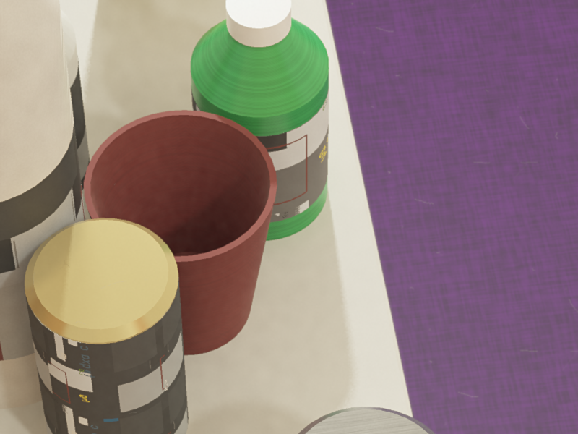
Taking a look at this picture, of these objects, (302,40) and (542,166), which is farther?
(542,166)

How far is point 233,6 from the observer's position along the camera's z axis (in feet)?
3.563

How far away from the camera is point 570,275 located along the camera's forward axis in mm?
2125

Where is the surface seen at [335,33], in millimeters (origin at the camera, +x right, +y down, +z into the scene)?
(45, -178, 2303)

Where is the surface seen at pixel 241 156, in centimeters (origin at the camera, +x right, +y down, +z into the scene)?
(-2.2, -2.8, 110.7)

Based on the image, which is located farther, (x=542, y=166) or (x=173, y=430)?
(x=542, y=166)

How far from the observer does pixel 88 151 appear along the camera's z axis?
1179 millimetres

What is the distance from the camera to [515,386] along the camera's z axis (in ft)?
6.735

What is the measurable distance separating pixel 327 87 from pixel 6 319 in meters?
0.191

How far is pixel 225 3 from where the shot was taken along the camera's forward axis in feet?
4.177

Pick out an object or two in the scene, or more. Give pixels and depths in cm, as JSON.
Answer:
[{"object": "cup", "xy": [193, 210], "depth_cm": 114.7}, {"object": "bottle", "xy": [272, 99], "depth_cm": 109.9}]

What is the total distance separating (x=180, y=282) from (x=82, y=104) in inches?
4.82

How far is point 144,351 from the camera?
101.2 cm

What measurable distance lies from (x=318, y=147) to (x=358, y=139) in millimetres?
1082

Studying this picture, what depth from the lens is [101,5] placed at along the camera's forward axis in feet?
4.177

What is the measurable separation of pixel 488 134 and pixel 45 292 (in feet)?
4.121

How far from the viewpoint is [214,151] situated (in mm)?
1117
